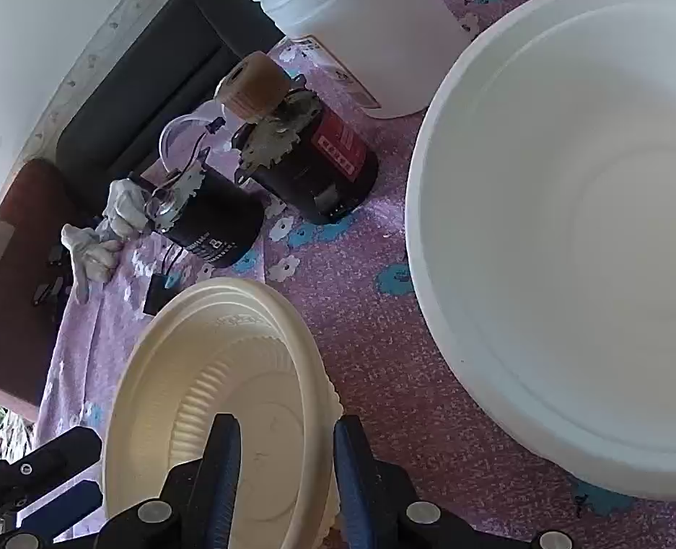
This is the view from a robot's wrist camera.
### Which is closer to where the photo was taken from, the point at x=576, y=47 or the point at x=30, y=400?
The point at x=576, y=47.

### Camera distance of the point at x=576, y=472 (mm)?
79 mm.

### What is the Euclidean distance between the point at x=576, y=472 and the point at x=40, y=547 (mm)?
107 mm.

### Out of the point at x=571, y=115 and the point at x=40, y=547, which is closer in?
The point at x=40, y=547.

